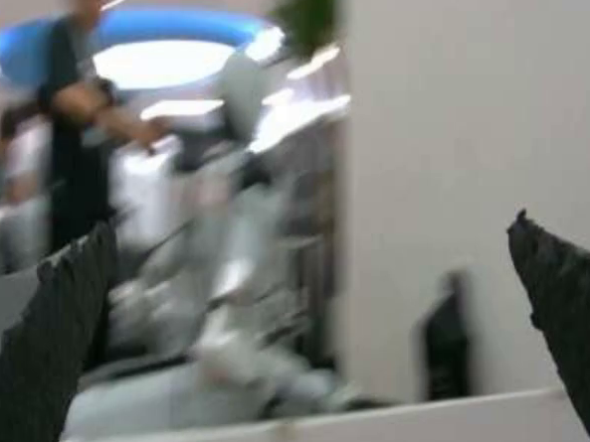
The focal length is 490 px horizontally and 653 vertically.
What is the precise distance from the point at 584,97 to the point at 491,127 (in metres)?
0.299

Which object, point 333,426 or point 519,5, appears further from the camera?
point 519,5

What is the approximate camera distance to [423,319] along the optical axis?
5.968 feet

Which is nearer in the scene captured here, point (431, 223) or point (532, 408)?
point (532, 408)

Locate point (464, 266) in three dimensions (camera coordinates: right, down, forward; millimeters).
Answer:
(570, 117, 1651)

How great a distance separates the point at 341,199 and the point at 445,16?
79.0 cm

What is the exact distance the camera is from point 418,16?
1888 mm

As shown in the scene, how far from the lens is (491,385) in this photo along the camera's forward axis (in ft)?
5.024

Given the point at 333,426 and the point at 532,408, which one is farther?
the point at 532,408

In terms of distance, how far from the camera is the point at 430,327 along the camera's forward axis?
1648mm

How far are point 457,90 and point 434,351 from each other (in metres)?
0.676

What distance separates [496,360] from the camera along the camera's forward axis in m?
1.521

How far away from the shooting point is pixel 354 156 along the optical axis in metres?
2.249

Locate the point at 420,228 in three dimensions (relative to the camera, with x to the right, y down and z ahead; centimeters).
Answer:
(47.3, 2.4, 184.9)

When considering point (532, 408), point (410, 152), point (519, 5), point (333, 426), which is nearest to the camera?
point (333, 426)

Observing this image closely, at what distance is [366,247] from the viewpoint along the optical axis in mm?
2148

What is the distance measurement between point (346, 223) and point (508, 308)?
36.34 inches

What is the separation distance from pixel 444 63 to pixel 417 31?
18.4 centimetres

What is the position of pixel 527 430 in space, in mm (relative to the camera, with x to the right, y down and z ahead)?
(510, 347, 1066)

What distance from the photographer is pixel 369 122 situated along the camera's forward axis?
2145 millimetres

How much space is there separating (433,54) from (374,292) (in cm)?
76.7

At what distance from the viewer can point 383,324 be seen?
202.7 centimetres

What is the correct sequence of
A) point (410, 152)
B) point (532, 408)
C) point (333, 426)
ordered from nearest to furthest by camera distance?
point (333, 426) → point (532, 408) → point (410, 152)
